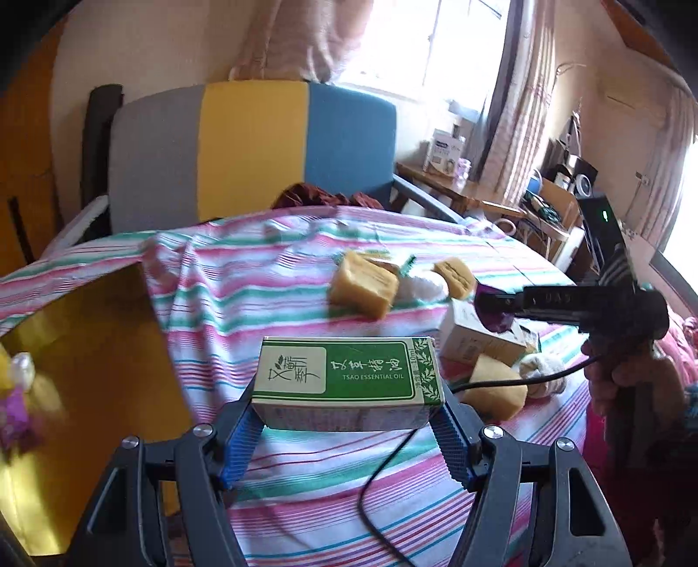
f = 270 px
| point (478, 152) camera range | 132.5 centimeters |
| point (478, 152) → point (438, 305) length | 150.8 centimeters |
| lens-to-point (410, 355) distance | 10.5 centimeters |
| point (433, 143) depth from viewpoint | 107.1 centimeters |
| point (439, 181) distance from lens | 105.2 centimeters |
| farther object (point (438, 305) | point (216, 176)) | Point (216, 176) |
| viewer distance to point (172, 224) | 78.1 centimeters |
